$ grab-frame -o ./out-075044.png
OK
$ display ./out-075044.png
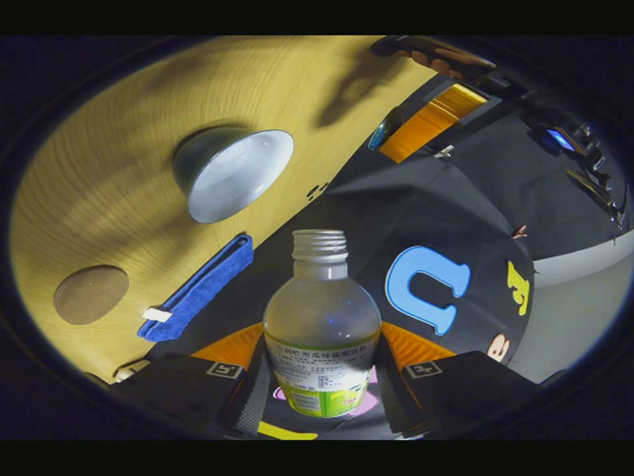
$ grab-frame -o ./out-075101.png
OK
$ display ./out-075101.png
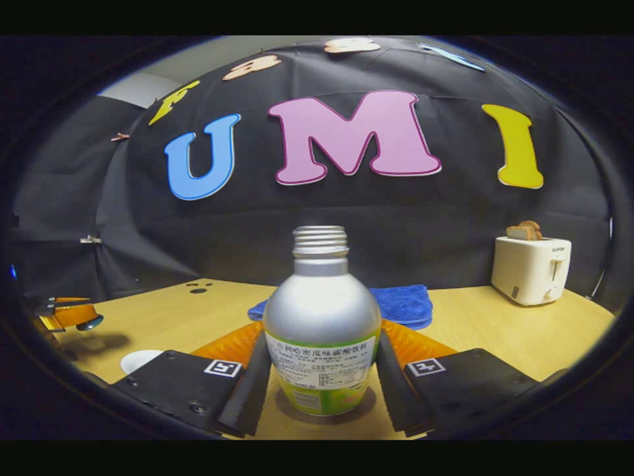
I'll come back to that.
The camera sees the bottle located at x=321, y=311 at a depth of 0.090 m.
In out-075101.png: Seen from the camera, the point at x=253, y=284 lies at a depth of 0.547 m.
